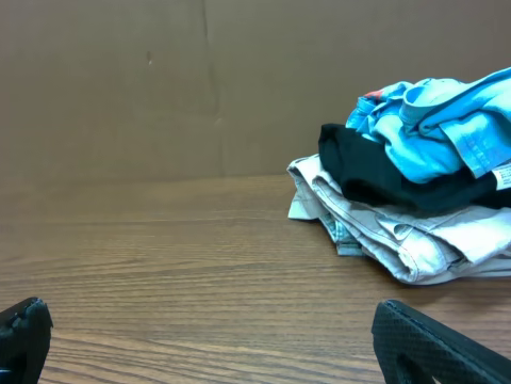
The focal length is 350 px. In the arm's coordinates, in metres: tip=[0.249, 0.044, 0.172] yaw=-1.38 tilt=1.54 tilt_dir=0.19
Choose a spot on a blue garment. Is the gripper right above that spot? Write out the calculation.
Blue garment: pixel (449, 124)
Going straight down, the gripper lands: below the picture
Gap right in the picture ≈ 0.204 m
Gap up in the picture ≈ 0.225 m
Picture right, in the arm's axes = (cos(yaw), sin(yaw)) = (cos(-1.38), sin(-1.38)) = (0.190, -0.982)
Picture up, in the arm's axes = (-sin(yaw), cos(yaw)) = (0.982, 0.190)
Move = gap right × picture right + gap up × picture up = 0.204 × (0.190, -0.982) + 0.225 × (0.982, 0.190) = (0.260, -0.158) m
New position = tip + move = (0.249, 0.044) + (0.260, -0.158) = (0.509, -0.114) m
Distance to move = √(0.260² + (-0.158)²) = 0.304 m
Lined up (within 0.02 m)? 0.304 ≥ 0.02, so no
